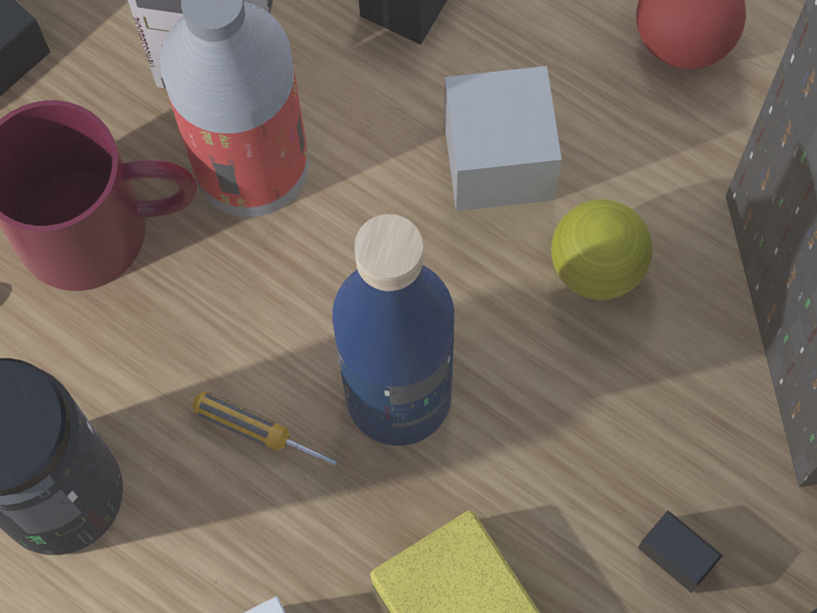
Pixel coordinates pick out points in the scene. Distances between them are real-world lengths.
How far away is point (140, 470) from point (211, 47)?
249 millimetres

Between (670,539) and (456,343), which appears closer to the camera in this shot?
(670,539)

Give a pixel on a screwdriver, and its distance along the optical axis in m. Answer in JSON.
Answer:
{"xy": [250, 425], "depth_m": 0.952}

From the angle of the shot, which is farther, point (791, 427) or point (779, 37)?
point (779, 37)

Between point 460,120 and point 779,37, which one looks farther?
point 779,37

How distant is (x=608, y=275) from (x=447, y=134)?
0.138 m

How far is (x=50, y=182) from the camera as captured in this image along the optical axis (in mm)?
1013

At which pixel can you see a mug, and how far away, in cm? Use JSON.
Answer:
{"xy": [65, 183], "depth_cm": 101.3}

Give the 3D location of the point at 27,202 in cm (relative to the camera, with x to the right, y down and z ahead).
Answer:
(-22.4, -6.1, 100.9)

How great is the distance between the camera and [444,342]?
0.834m

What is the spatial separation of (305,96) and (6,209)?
19.0 centimetres

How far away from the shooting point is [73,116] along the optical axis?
942mm

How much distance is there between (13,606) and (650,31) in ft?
1.591

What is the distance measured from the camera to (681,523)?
3.024 feet

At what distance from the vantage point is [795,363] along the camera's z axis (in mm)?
915

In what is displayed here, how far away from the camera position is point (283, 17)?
41.42 inches

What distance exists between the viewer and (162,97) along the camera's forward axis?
1.035 metres

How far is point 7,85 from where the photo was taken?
1033mm

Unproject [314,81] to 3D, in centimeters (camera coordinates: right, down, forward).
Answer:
(-5.7, -13.5, 103.7)
